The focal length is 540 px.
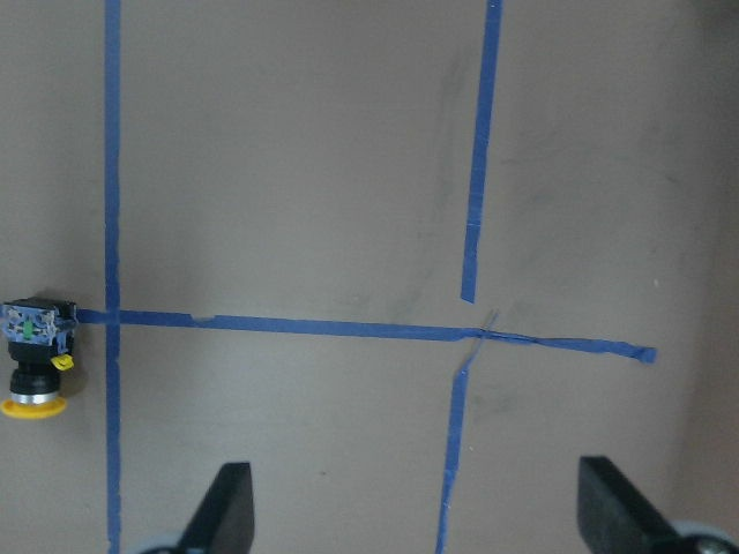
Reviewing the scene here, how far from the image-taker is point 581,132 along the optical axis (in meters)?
0.354

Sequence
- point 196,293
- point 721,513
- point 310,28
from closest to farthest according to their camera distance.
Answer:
point 310,28, point 196,293, point 721,513

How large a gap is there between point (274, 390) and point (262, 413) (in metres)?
0.019

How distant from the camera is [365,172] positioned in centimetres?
35.7

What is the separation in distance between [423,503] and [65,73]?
0.384 metres

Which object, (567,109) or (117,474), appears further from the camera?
(117,474)

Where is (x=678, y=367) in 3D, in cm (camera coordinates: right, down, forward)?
(21.7, 6.3, 37.7)

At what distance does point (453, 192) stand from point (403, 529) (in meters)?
0.247

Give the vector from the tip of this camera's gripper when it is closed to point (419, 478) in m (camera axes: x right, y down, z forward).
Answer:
(0.023, 0.087, 0.228)

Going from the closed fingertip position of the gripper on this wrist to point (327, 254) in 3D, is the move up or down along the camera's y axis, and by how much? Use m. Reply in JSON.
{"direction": "up", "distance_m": 0.074}

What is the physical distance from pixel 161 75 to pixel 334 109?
11.4 cm

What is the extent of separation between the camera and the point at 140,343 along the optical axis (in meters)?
0.374

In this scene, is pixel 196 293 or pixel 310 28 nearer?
pixel 310 28

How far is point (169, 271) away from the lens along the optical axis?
0.367 m

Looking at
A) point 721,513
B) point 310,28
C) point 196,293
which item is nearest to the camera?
point 310,28

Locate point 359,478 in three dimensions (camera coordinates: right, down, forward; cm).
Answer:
(-0.8, 14.5, 38.8)

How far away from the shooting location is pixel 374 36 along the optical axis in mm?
344

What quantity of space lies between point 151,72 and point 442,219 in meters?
0.213

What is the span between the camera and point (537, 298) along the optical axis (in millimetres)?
370

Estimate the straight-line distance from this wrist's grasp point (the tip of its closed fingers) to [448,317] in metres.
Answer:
0.217

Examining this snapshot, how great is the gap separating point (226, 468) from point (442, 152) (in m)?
0.266

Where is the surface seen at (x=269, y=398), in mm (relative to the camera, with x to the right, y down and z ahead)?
(-72, 85, 379)

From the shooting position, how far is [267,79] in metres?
0.348

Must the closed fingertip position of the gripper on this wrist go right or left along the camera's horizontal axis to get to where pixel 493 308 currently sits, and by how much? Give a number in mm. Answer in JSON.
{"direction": "right", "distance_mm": 73}

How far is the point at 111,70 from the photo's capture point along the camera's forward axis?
0.347m

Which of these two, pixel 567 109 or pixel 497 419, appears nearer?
pixel 567 109

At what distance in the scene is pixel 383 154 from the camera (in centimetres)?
35.5
